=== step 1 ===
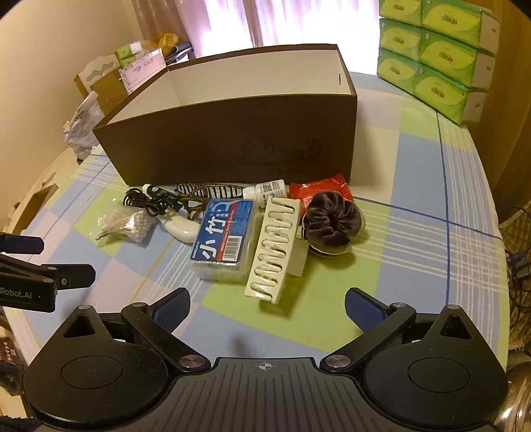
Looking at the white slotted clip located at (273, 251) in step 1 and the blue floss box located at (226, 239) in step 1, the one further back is the blue floss box.
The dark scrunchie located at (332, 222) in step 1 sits 222 mm from the camera.
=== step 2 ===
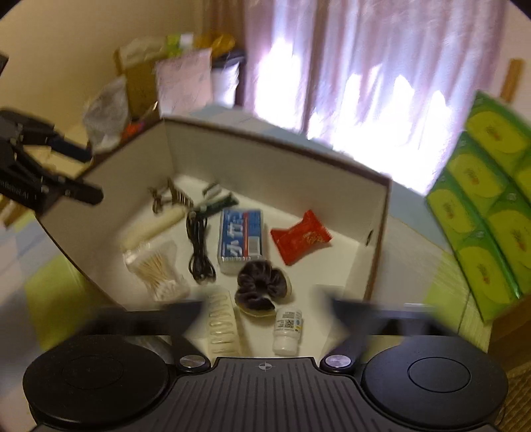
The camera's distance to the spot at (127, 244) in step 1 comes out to 290 mm.
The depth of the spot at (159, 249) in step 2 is 280 mm.
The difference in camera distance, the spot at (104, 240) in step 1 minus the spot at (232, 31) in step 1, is -871 mm.
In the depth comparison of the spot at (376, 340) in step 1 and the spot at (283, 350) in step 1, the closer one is the spot at (376, 340) in step 1.
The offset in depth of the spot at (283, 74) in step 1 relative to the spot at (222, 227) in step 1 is 156 mm.
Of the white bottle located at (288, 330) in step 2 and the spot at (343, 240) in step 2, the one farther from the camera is the spot at (343, 240) in step 2.
